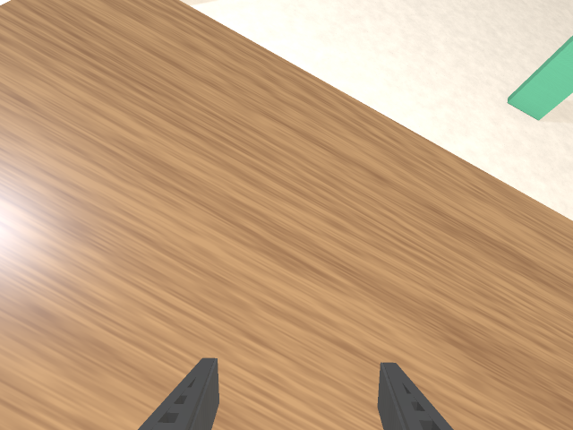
Let me know the depth of the surface at (388, 279).
A. 10.8 cm B. 22.8 cm C. 15.7 cm D. 7.4 cm
B. 22.8 cm
Of the surface at (252, 303) and the surface at (540, 62), which is a longer way from the camera?
A. the surface at (540, 62) B. the surface at (252, 303)
A. the surface at (540, 62)
Can you tell me whether the surface at (26, 291) or the surface at (519, 72) is closer to the camera?
A. the surface at (26, 291) B. the surface at (519, 72)
A. the surface at (26, 291)
i need the depth for the surface at (490, 215)
A. 14.6 cm B. 28.2 cm C. 105.2 cm D. 54.4 cm
B. 28.2 cm
